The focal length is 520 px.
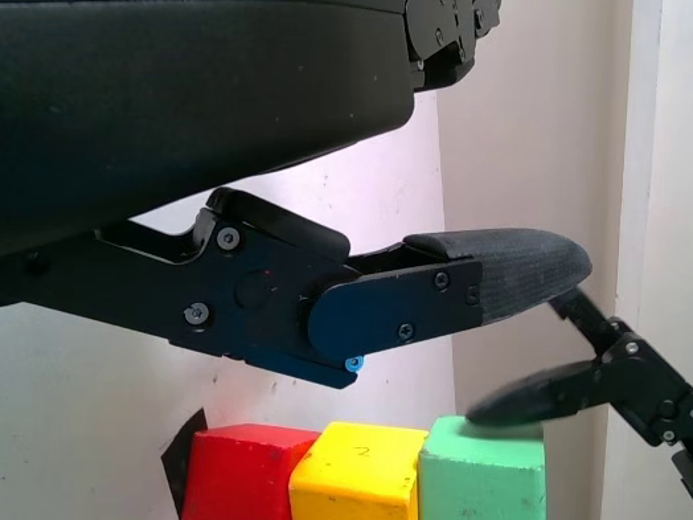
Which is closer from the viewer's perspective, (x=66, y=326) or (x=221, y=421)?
(x=66, y=326)

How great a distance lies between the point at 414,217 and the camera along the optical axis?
48.0 cm

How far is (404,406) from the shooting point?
1.518ft

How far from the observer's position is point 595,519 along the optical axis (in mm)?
674

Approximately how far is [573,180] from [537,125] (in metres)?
0.071

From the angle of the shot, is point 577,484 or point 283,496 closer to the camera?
point 283,496

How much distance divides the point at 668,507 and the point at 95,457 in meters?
0.936

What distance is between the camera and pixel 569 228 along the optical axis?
0.554m

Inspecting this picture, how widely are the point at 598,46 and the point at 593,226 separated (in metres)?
0.184

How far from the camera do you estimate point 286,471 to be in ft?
0.644

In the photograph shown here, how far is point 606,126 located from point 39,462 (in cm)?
53.6

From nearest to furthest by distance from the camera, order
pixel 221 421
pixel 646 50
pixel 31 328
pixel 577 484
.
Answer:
pixel 31 328
pixel 221 421
pixel 646 50
pixel 577 484

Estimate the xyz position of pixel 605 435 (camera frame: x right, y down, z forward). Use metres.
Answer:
(0.311, 0.211, 0.616)

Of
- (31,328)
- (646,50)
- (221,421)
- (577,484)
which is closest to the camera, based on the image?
(31,328)

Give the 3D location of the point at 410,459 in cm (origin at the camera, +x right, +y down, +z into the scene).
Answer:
(2.4, 7.6, 19.9)

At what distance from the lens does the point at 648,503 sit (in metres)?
0.819

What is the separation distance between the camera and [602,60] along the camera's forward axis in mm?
489

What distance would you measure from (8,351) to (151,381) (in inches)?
2.20

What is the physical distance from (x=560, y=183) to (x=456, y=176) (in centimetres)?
10.9

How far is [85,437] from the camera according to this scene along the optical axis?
168 millimetres

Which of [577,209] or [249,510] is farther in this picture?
[577,209]

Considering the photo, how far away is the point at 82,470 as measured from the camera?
0.168m

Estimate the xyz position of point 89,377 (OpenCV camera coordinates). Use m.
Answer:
(-0.081, 0.037, 0.168)
